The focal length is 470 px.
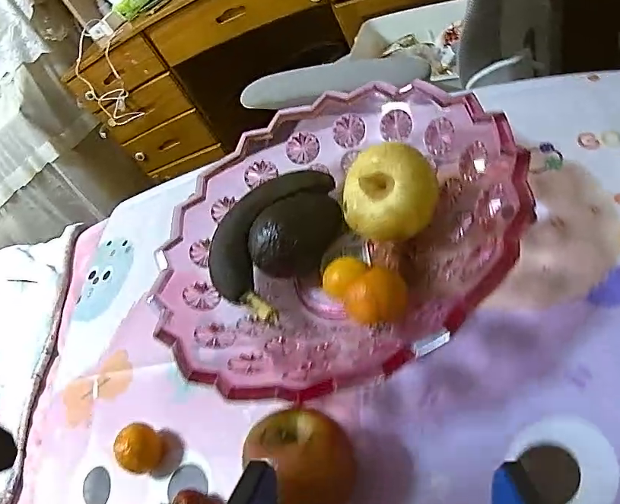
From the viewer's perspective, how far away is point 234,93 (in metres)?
1.527

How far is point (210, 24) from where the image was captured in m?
1.125

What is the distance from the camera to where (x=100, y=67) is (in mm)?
1216

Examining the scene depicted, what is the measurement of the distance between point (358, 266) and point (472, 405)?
116 mm

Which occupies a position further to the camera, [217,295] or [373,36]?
[373,36]

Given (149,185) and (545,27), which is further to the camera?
(149,185)

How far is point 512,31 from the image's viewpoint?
51.2 cm

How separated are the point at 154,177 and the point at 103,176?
0.182m

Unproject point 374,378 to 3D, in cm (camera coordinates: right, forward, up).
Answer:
(3.0, 21.1, -5.9)

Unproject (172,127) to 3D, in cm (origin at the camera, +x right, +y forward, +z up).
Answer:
(-44.0, 140.4, 40.4)

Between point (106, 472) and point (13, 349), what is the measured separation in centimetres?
60.1

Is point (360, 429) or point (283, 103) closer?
point (360, 429)

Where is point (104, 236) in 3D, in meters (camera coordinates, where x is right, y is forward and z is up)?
(-0.268, 0.569, 0.031)

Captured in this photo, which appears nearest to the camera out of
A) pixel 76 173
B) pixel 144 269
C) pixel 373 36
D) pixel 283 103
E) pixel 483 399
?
pixel 483 399

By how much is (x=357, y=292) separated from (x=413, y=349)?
6.9 centimetres

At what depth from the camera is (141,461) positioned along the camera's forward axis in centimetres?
30.2

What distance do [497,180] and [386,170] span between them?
0.238 feet

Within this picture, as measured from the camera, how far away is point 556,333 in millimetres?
249

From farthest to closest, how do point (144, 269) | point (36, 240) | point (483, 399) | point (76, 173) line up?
point (36, 240) > point (76, 173) > point (144, 269) > point (483, 399)

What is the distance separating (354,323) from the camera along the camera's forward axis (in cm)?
31.1

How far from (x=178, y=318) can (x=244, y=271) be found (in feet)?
0.192

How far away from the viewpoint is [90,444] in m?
0.370

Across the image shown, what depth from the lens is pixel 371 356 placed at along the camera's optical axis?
0.230 m
